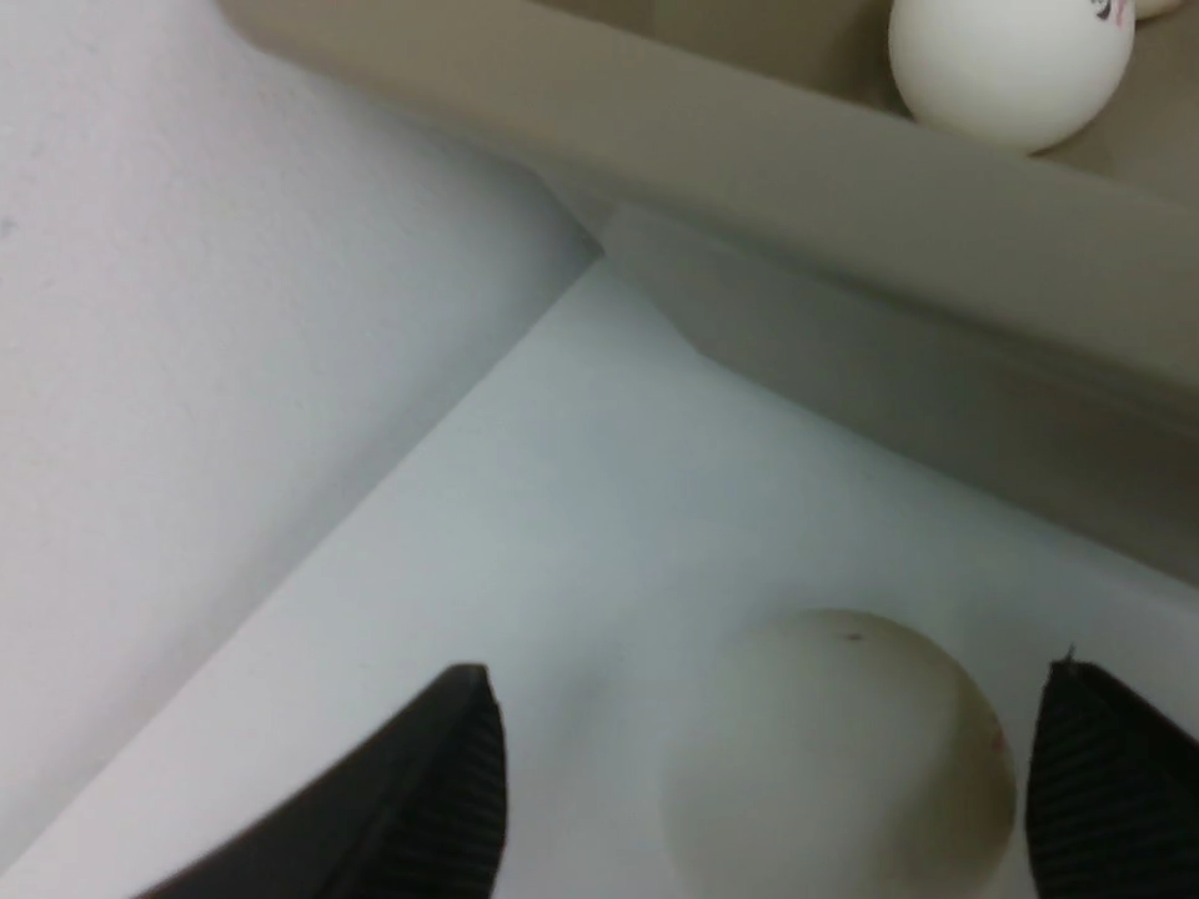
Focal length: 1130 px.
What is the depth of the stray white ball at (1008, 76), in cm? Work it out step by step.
Real size ≈ 3.7 cm
Edges: (894, 76), (1122, 76)
Size in the image = 1122 - 894 = 228 px
Depth = focal length × real size / size in the image = 1130 × 3.7 / 228 = 18.3 cm
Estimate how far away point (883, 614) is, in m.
0.16
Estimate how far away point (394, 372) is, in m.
0.19
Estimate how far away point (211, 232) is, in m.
0.15
